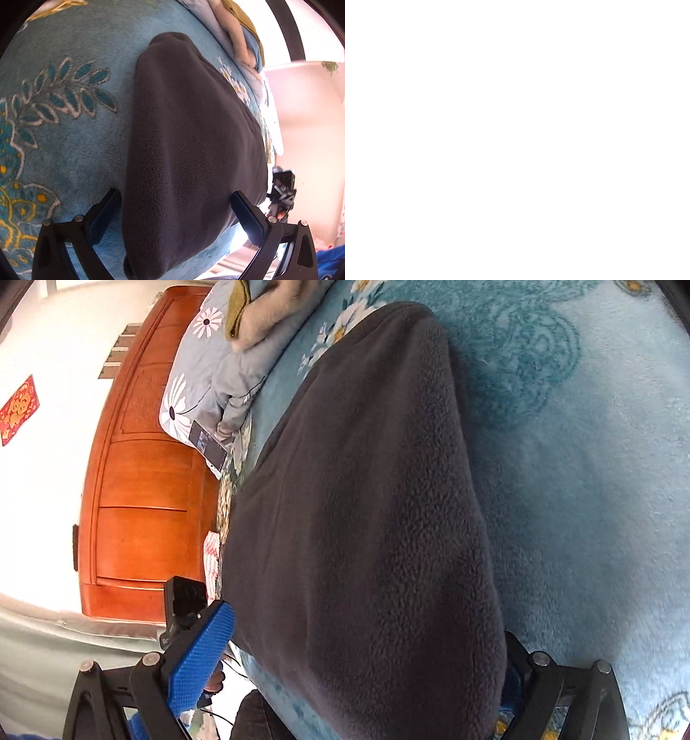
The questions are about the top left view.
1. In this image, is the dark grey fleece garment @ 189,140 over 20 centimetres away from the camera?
no
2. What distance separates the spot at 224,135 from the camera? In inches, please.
About 5.5 inches.
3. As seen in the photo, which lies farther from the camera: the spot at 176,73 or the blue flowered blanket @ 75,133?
Looks like the spot at 176,73.
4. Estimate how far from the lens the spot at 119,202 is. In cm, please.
Maybe 9.5 centimetres.
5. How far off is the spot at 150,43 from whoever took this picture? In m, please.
0.121 metres.
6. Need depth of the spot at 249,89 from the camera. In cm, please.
Around 42.0 centimetres.
